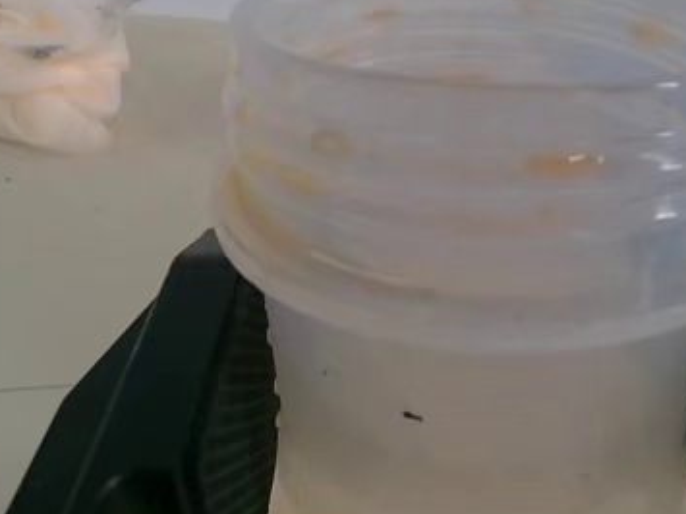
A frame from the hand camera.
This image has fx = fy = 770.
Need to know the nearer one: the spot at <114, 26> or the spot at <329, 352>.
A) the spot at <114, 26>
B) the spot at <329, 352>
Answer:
B)
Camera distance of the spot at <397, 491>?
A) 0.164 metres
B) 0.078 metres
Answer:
B)
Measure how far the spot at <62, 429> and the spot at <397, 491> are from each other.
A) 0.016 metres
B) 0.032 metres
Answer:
B)
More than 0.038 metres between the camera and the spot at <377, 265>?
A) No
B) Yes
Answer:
B)
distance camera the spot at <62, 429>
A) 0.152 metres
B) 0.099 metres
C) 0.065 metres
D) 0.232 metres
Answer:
C)
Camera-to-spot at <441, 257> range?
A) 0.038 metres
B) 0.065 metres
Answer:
B)
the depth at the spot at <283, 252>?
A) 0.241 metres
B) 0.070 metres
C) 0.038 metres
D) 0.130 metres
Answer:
B)
